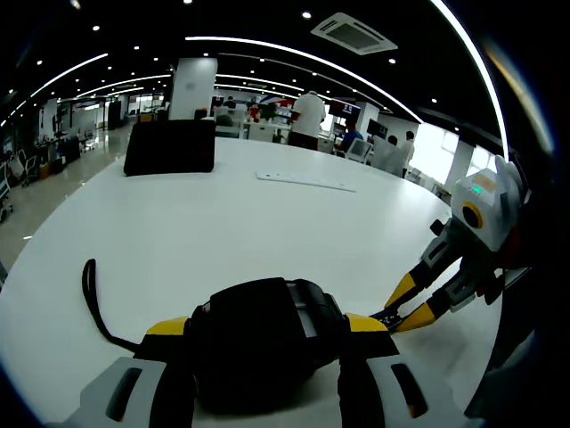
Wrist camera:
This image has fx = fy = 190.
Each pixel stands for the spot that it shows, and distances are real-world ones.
The segment joining the spot at pixel <216, 159> and the spot at pixel <194, 220> has a length of 1.1 feet.
The scene depth at the spot at pixel <218, 95> is 16.4 feet.
In the real scene, the spot at pixel <218, 95> and the spot at pixel <171, 90> are separated by 5.7 feet, point to point.
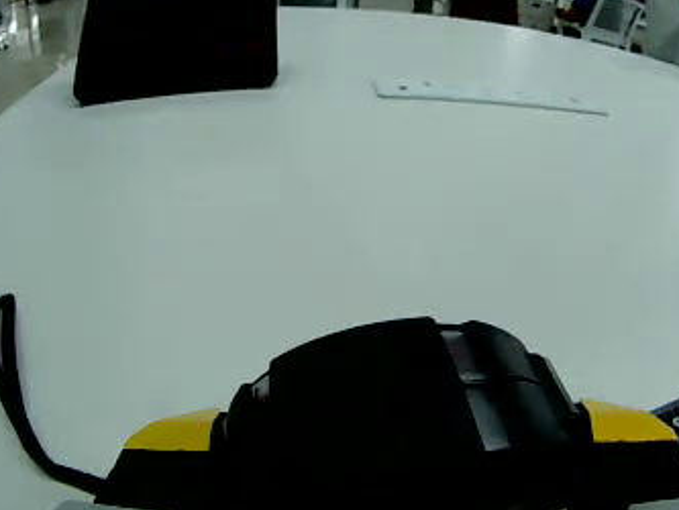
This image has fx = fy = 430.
The segment joining the spot at pixel <457, 145> and the spot at pixel <386, 280> has a length of 0.6 feet.
The scene depth at the spot at pixel <622, 341> is 0.6 feet.
In the real scene, the spot at pixel <622, 341> and the spot at pixel <537, 17> are separated by 11.5 feet, point to point.
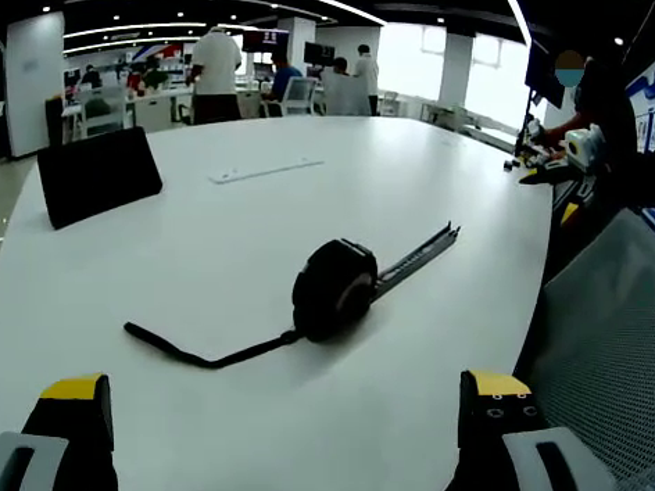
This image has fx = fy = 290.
The segment joining the spot at pixel <441, 10> and the spot at pixel <433, 150> has a length of 16.6 feet.
The scene depth at the spot at pixel <319, 11> is 16.1 feet.
In the real scene, the spot at pixel <211, 350> and the spot at pixel <232, 181> are separated by 1.3 feet, point to point.
